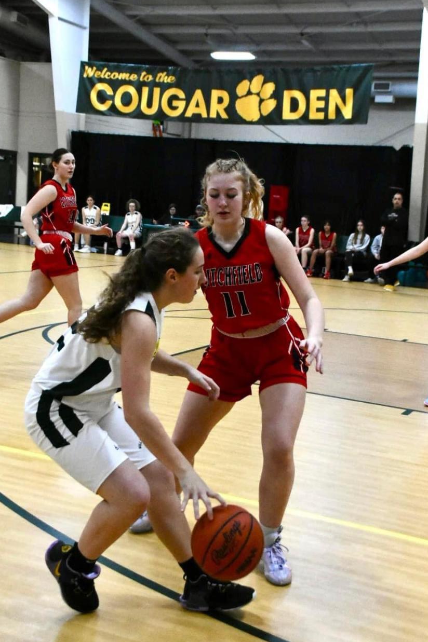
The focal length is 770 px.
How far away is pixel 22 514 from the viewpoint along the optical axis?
3.46 meters

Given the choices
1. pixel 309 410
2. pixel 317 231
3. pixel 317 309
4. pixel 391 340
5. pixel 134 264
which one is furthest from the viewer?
pixel 317 231

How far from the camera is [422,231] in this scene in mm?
16982

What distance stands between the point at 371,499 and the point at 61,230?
3.57m

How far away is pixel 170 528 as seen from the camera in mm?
2678

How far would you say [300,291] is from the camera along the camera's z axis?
10.2 ft

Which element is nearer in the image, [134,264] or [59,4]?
[134,264]

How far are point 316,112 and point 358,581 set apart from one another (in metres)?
14.0

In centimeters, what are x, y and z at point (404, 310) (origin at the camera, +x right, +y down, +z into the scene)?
(298, -16, 1209)

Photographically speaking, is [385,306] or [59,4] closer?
[385,306]

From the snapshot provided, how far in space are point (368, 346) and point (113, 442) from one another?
6228 millimetres

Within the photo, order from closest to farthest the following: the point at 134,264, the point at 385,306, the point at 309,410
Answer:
1. the point at 134,264
2. the point at 309,410
3. the point at 385,306

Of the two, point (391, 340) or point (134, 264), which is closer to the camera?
point (134, 264)

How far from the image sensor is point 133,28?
20.9 meters

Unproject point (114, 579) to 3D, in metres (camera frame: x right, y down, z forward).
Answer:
(-0.38, 0.98, 2.94)

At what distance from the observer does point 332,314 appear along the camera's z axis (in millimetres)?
10982

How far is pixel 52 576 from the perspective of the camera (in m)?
2.93

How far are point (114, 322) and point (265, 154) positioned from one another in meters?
17.7

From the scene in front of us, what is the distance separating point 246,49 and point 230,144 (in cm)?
479

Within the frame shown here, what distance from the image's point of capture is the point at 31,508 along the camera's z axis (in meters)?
3.54

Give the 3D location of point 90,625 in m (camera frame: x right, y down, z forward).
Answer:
(-0.41, 1.02, 2.59)

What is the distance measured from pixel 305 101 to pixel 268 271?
1367 cm

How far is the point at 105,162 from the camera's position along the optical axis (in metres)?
20.5
